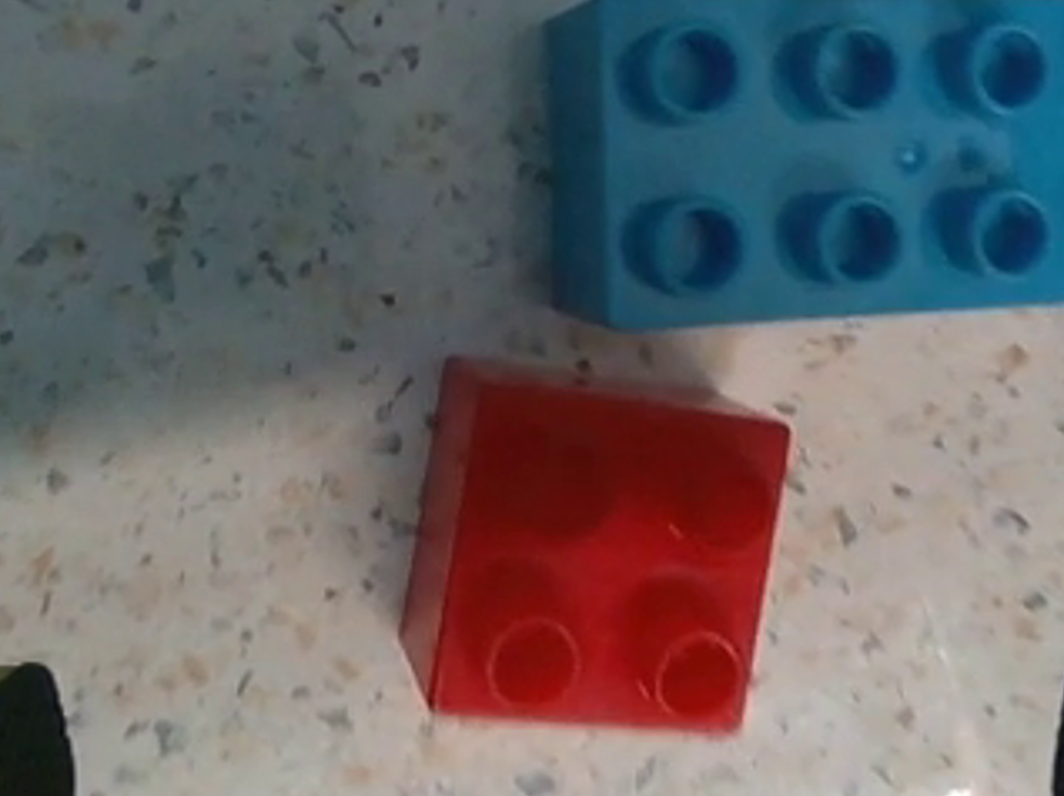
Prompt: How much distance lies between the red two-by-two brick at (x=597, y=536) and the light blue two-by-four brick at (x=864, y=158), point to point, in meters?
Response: approx. 0.044 meters

